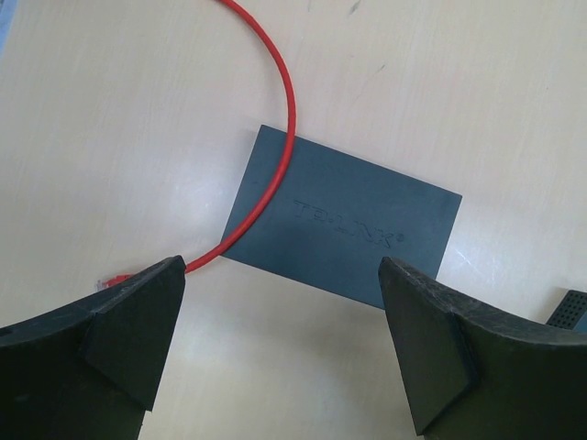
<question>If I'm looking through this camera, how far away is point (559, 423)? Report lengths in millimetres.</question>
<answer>About 55 millimetres from the camera.</answer>
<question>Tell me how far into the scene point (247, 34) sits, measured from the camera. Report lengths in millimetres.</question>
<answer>Depth: 280 millimetres.</answer>
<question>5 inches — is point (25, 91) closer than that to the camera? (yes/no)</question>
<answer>no</answer>
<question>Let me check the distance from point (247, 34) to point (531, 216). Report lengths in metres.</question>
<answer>Somewhere around 0.273 metres.</answer>
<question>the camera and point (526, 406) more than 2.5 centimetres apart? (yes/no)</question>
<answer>yes</answer>
